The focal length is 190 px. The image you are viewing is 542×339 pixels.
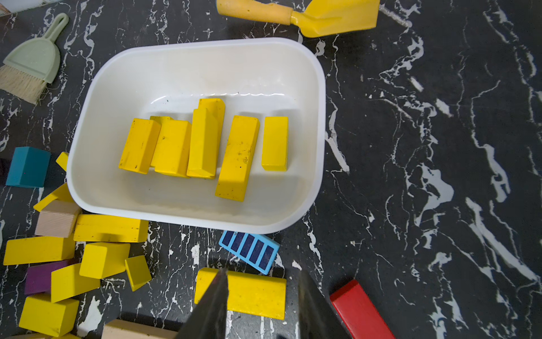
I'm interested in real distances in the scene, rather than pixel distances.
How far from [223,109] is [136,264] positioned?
0.191 meters

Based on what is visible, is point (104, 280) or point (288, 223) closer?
point (288, 223)

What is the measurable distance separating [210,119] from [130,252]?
17.7cm

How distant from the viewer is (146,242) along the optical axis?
22.6 centimetres

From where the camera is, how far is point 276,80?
214 mm

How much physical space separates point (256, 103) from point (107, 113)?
6.71 inches

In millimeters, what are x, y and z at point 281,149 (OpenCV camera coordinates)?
(19, -21, 192)

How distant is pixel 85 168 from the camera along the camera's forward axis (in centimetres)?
19.5

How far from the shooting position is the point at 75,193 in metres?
0.178

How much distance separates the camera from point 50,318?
0.213 metres

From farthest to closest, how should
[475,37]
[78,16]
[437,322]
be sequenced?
[78,16] > [475,37] > [437,322]

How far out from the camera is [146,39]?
0.295 metres

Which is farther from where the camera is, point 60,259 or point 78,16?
point 78,16

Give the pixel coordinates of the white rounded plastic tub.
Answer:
(311, 132)

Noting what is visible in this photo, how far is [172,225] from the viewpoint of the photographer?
8.85 inches

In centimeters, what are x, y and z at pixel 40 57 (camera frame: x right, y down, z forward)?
(-37.6, -18.0, 32.0)

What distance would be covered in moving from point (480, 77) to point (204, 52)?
0.948ft

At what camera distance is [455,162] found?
0.187m
